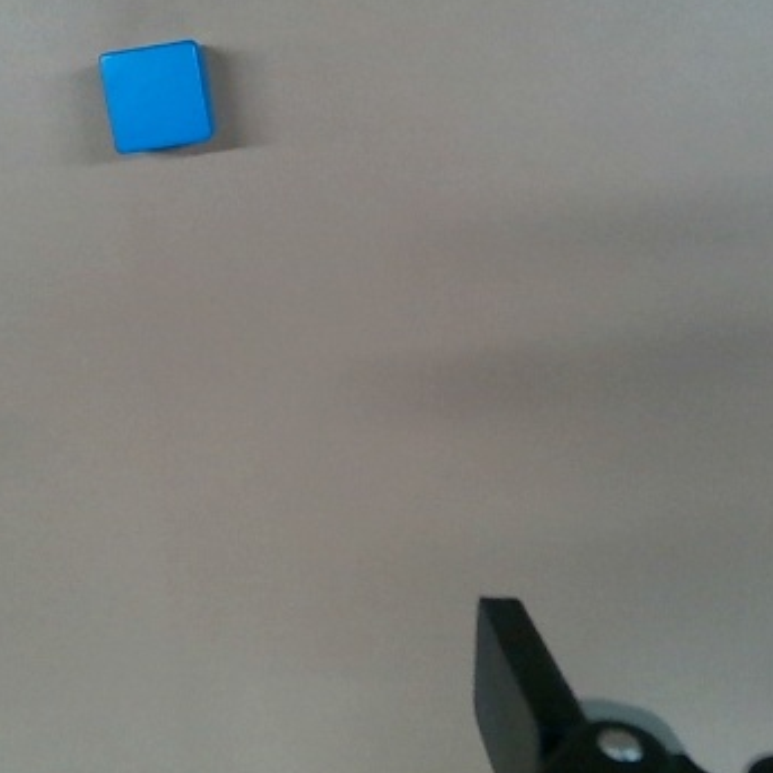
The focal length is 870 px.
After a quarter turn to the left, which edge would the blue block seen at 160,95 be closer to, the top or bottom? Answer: Bottom
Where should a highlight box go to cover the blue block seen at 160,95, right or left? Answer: Left
